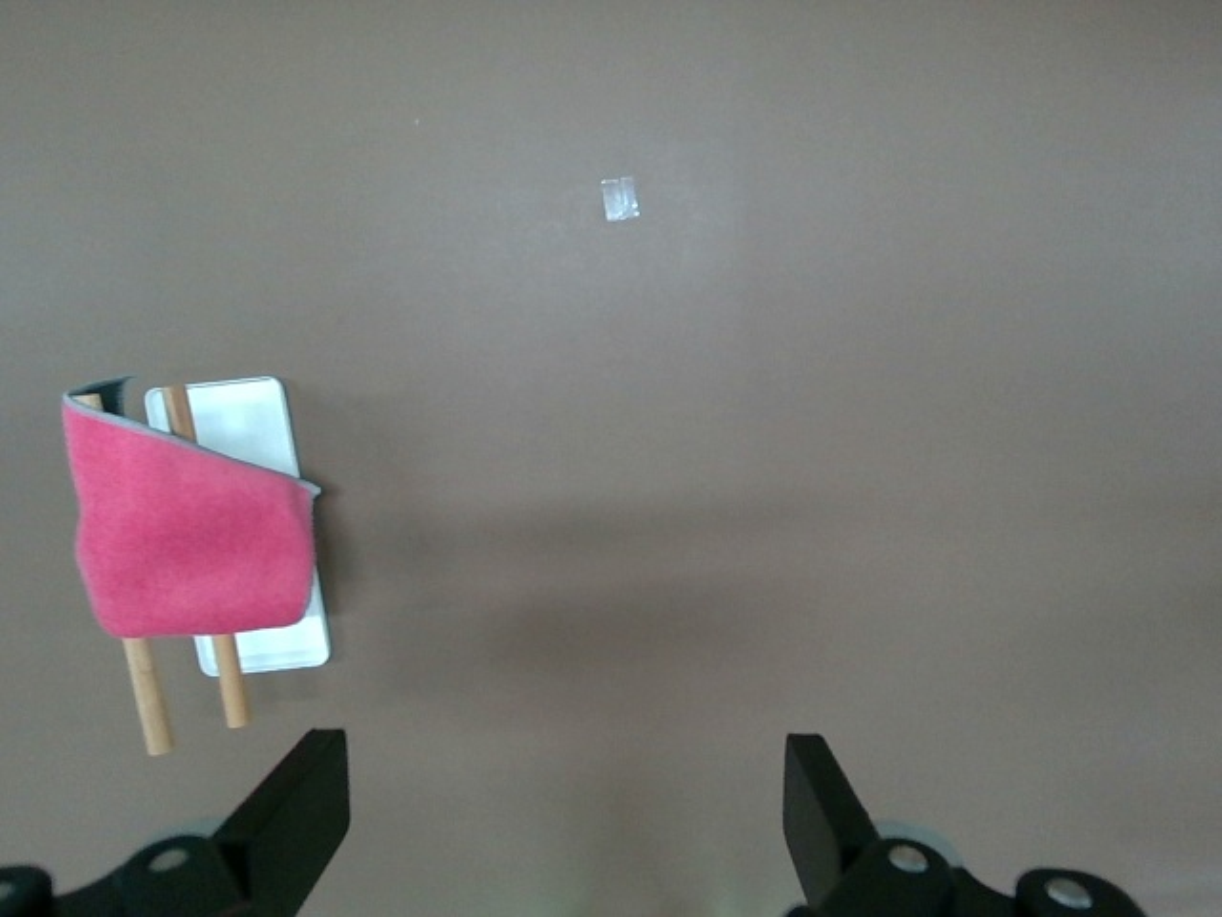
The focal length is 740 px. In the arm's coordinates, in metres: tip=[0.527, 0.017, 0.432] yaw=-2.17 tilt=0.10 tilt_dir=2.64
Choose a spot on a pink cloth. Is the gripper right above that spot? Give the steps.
Pink cloth: at (193, 535)
Going straight down, the gripper lands at: (598, 440)
Gap right in the picture ≈ -0.263 m
Gap up in the picture ≈ -0.038 m
Picture right, in the arm's axes = (cos(yaw), sin(yaw)) = (cos(-2.17), sin(-2.17)) = (-0.564, -0.826)
Picture up, in the arm's axes = (-sin(yaw), cos(yaw)) = (0.826, -0.564)
Move = gap right × picture right + gap up × picture up = -0.263 × (-0.564, -0.826) + (-0.038) × (0.826, -0.564) = (0.117, 0.239) m
Target = tip + move = (0.527, 0.017) + (0.117, 0.239) = (0.644, 0.256) m
Length of the move = √(0.117² + 0.239²) = 0.266 m
Lined up (within 0.02 m)? 0.266 ≥ 0.02, so no
